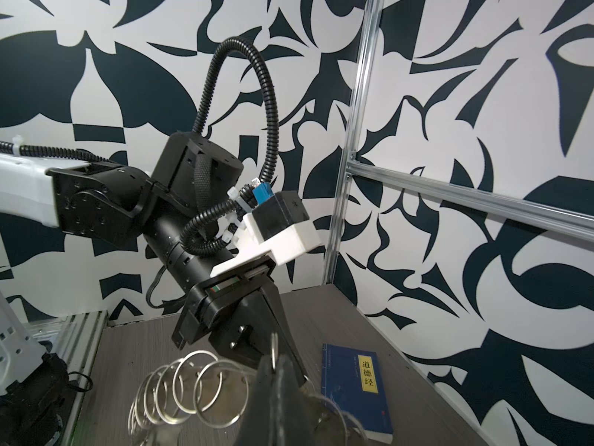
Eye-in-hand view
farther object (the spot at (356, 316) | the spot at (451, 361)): The spot at (356, 316).
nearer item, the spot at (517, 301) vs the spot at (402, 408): The spot at (402, 408).
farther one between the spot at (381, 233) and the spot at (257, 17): The spot at (381, 233).
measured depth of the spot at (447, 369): 23.7 inches.
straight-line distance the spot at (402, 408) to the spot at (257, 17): 29.4 inches.
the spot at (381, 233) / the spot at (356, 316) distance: 9.8 inches.
